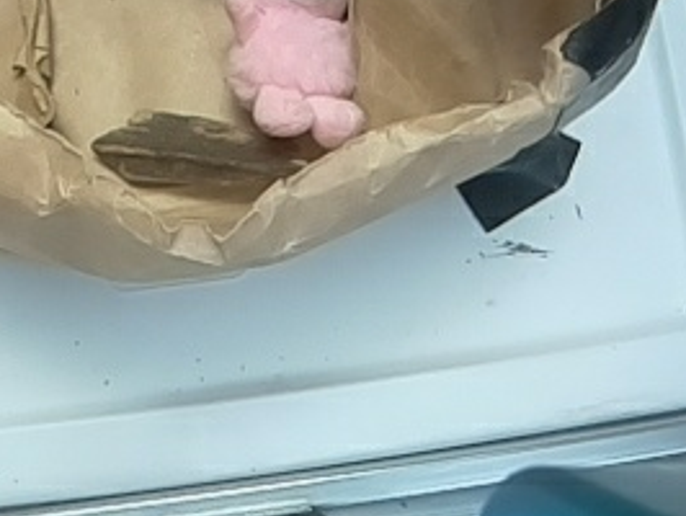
**17 centimeters — is point (114, 76) closer than that to the camera? (Y/N)**
N

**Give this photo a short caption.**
Plush toy in a paper bag

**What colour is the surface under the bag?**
White, slightly bluish

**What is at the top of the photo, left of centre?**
It is a fluffy soft toy, partly cut off by the photo's top edge.

